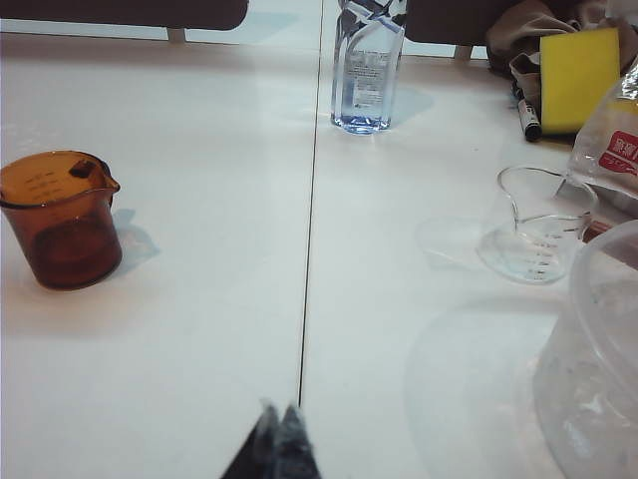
A scanner reads this picture one horizontal line at a time, beginning with the top line. Which of the bottle at pixel 371,30 or the amber cup does it reach first?
the bottle
From the camera, which is not to the left of the other, the amber cup or the bottle at pixel 371,30?
the bottle
If the camera moved only as far as the amber cup is away, would it still fall short of the bottle at pixel 371,30?
yes
Splitting the image down the middle, would the left piece hold more or less of the amber cup than the right piece?
more
